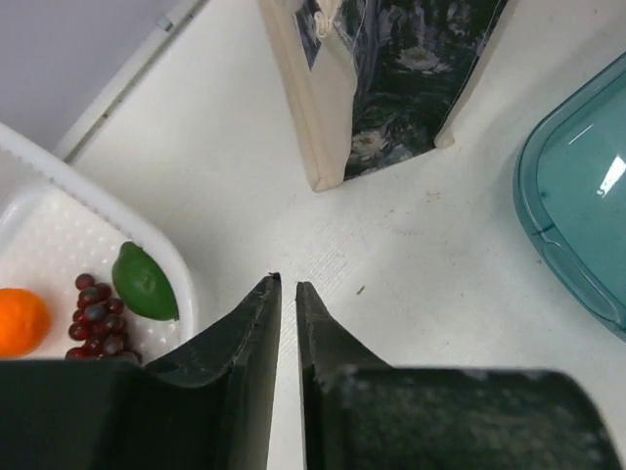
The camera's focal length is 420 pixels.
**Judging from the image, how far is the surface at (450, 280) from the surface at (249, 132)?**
They're about 10.8 in apart.

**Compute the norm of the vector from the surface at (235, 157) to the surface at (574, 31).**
Best guess: 15.6 in.

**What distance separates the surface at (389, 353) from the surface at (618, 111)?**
roughly 13.8 in

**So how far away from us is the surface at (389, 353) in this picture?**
Maybe 17.5 in.

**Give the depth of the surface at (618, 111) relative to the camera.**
17.7 in, roughly.

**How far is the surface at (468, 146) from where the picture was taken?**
The depth is 18.2 in.

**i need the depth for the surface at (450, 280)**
It's about 17.6 in away.

